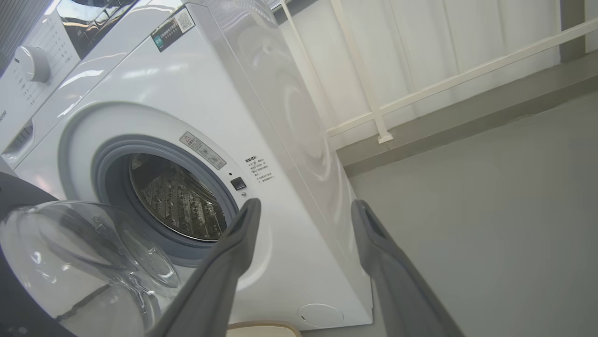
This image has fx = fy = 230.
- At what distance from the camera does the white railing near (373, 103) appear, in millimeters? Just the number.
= 1014
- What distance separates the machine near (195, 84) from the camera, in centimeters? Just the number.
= 30.2
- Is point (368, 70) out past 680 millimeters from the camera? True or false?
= True
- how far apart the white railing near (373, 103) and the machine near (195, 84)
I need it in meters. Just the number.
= 0.870
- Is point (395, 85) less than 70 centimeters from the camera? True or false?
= False
